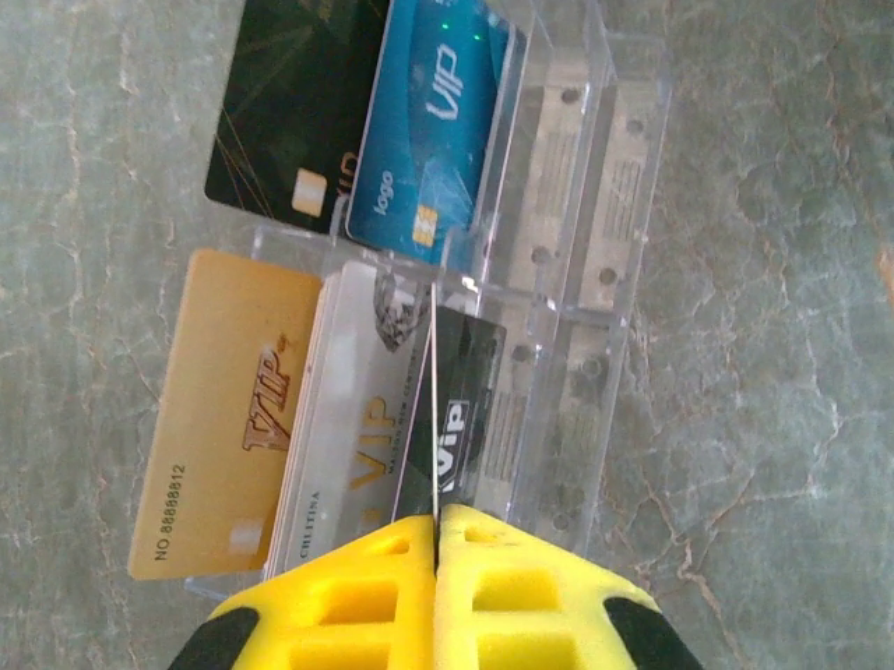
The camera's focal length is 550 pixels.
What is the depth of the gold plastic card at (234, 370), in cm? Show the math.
True size ≈ 8.5 cm
Opposite edges: (194, 575), (256, 261)
Size in the image = sqrt((256 - 194)^2 + (575 - 261)^2) = 320 px
Depth = focal length * true size / size in the image = 550 * 8.5 / 320 = 14.6 cm
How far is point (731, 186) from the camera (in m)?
0.208
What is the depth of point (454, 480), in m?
0.179
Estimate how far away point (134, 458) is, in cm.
27.4
